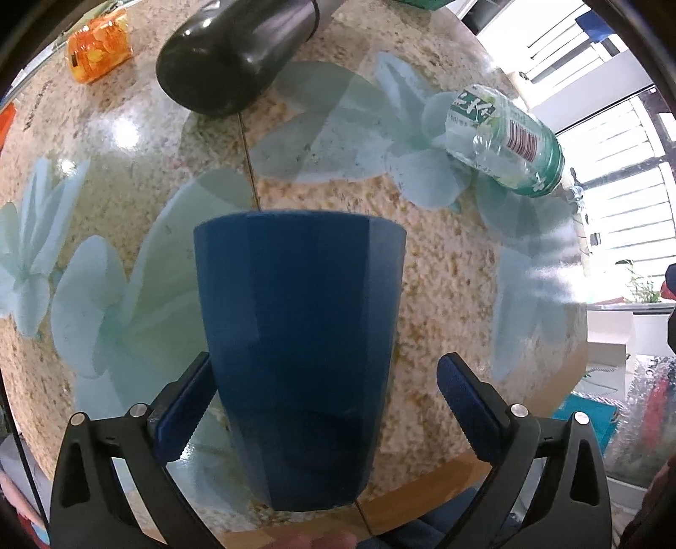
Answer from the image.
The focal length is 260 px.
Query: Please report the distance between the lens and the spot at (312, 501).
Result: Maybe 0.080 m.
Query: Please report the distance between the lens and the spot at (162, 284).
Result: Maybe 0.118 m.
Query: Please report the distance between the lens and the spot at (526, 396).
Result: Maybe 0.170 m.
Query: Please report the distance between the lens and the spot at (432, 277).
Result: Maybe 0.150 m.
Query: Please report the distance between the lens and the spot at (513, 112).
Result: Maybe 0.103 m.
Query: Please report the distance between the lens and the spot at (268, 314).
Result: Maybe 0.063 m.
